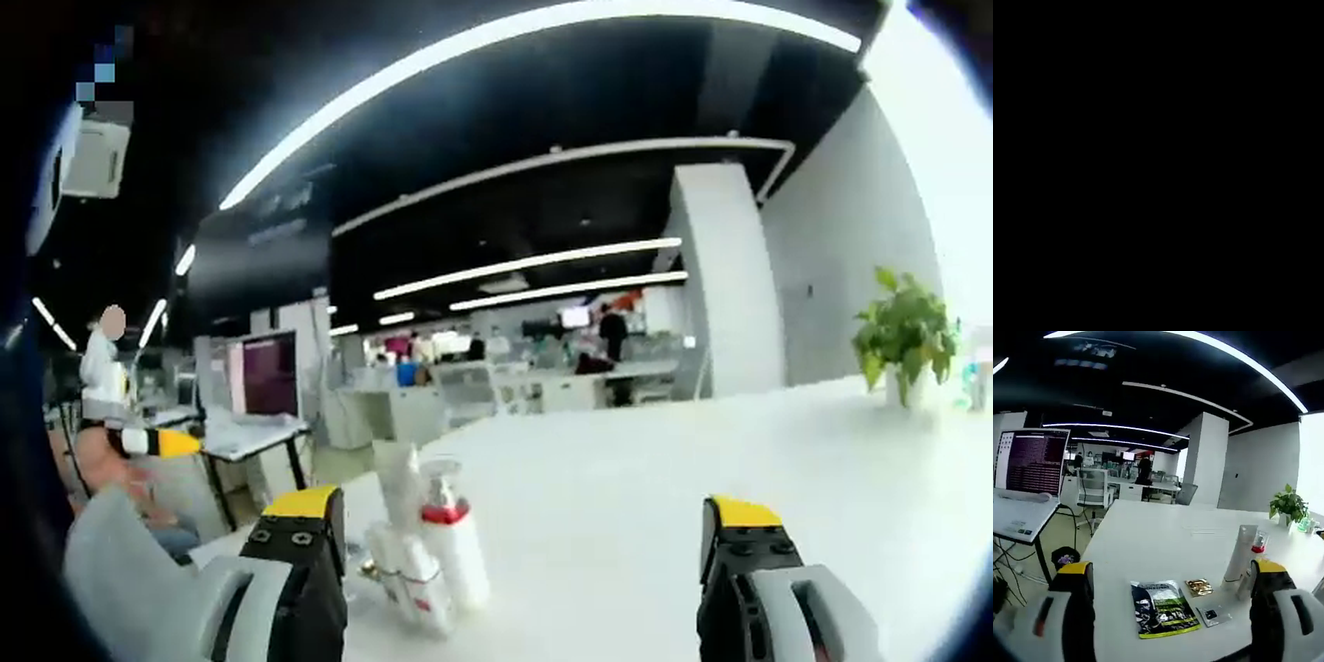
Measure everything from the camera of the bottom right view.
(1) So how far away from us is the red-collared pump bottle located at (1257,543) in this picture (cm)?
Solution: Estimated at 28.1 centimetres.
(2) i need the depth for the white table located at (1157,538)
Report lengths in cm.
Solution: I'd estimate 58.9 centimetres.
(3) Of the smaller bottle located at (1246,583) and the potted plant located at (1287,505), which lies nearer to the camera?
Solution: The smaller bottle is the nearer one.
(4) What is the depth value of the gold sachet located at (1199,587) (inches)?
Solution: It's about 12.3 inches away.
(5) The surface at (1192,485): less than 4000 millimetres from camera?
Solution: Yes
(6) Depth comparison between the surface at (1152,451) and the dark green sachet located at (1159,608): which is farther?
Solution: It would be the surface at (1152,451).
